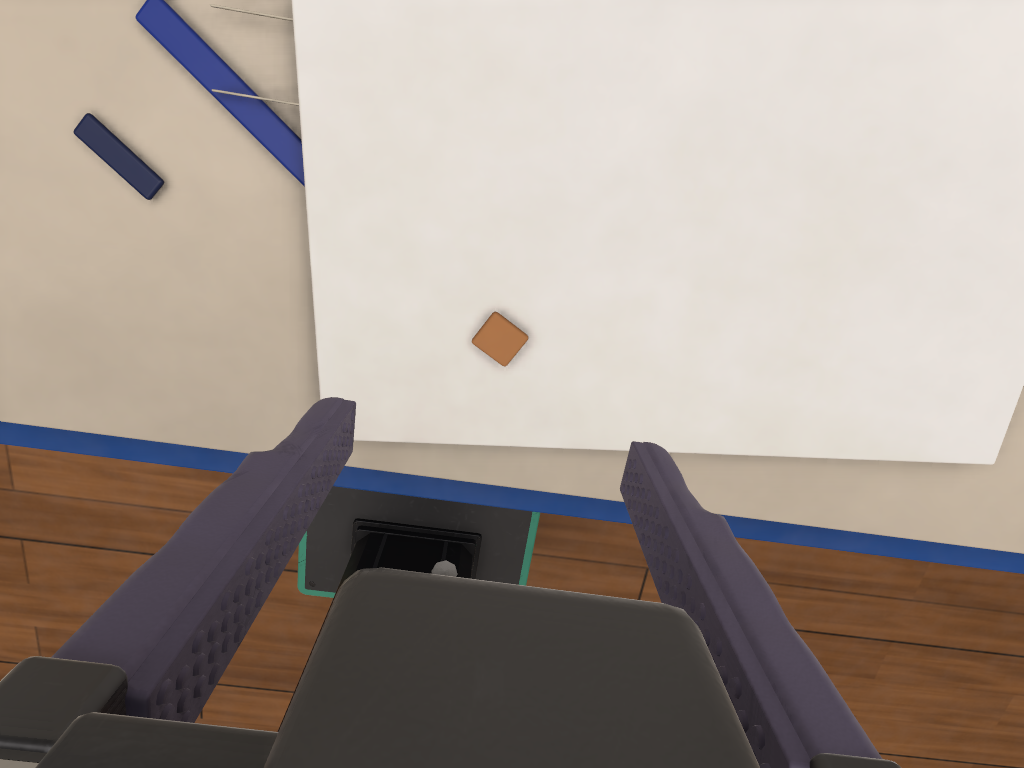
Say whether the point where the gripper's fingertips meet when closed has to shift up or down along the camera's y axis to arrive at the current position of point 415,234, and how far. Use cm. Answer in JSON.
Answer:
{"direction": "up", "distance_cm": 9.5}

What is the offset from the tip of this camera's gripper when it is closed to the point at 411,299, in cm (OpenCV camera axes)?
(-4.7, -6.3, 13.1)

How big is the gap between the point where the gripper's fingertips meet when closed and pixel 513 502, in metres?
0.242

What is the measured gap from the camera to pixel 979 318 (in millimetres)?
306

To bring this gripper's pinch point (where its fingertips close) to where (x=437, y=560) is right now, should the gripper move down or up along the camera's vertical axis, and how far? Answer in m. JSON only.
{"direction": "down", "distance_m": 0.257}

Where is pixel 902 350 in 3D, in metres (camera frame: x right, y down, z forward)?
(0.216, -0.019, 0.311)

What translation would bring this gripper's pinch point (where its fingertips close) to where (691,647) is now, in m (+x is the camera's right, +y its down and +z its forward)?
(0.020, 0.003, -0.123)

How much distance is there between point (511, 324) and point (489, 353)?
2.0 centimetres

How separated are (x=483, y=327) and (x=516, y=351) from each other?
2.2cm

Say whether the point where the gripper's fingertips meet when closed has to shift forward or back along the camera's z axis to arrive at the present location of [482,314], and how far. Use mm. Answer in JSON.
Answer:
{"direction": "forward", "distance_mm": 134}

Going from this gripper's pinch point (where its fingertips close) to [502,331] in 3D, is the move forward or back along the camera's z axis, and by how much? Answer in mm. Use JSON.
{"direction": "forward", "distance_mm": 132}

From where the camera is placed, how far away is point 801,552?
1254 mm

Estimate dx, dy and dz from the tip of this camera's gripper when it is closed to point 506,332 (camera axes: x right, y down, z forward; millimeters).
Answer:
(3, -46, 133)

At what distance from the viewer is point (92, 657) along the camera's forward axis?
71 millimetres

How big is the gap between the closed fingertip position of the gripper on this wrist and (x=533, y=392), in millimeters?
151

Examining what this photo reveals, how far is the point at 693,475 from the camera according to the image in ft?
1.147

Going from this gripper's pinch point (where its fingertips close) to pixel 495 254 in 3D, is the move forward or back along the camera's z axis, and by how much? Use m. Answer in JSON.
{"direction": "forward", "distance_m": 0.124}

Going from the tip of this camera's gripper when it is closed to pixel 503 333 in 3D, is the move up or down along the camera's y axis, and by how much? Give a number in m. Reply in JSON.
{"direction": "up", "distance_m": 0.046}

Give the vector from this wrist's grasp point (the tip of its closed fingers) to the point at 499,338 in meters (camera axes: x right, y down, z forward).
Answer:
(-0.001, -0.043, 0.134)

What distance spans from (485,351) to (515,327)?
21 mm
